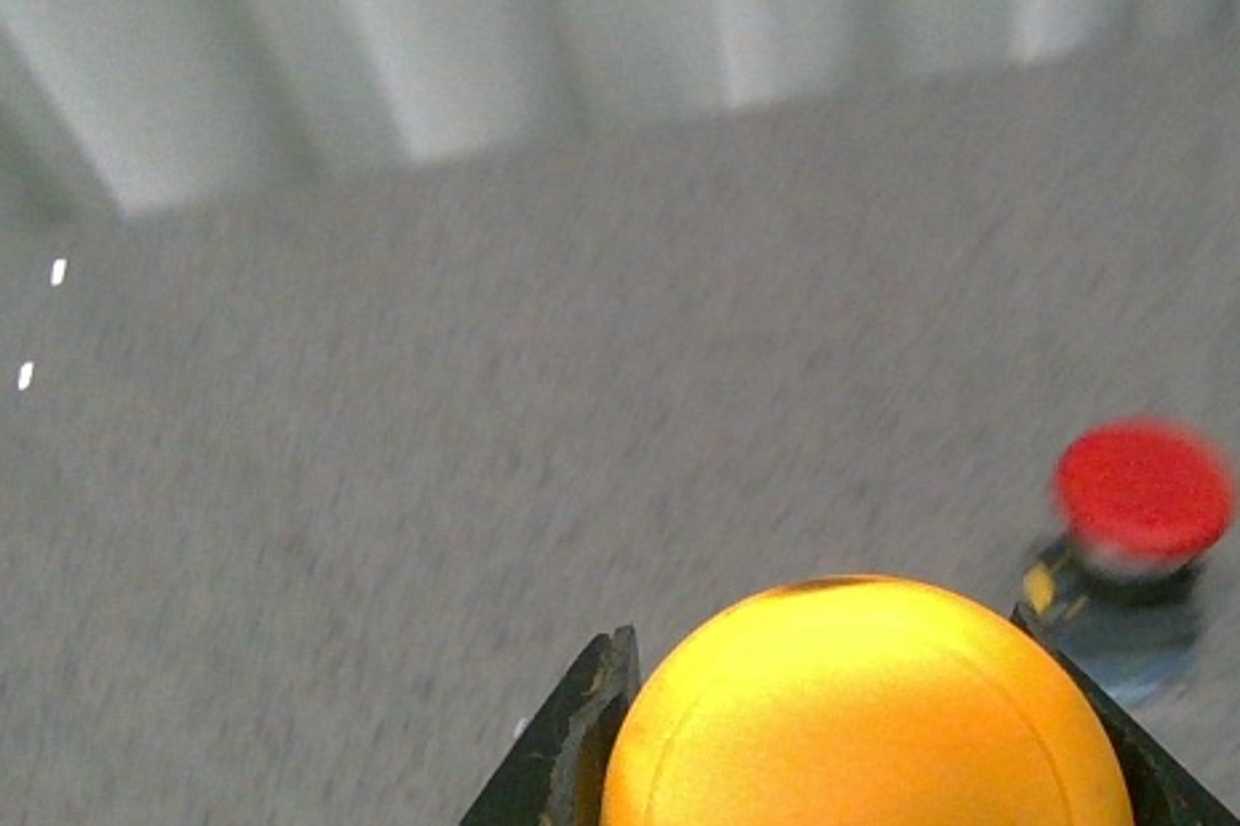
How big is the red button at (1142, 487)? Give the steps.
Physical size ~ 3.6 cm
Endpoints: (1060, 467), (1231, 510)
Apparent size = sqrt((1231 - 1060)**2 + (510 - 467)**2) = 176 px
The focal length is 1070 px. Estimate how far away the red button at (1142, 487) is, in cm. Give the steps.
Depth = focal length * physical size / apparent size = 1070 * 3.6 / 176 = 21.9 cm
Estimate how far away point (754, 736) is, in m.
0.08
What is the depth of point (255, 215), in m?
0.53
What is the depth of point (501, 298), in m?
0.45
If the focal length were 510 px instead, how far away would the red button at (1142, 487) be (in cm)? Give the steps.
Depth = focal length * physical size / apparent size = 510 * 3.6 / 176 = 10.4 cm
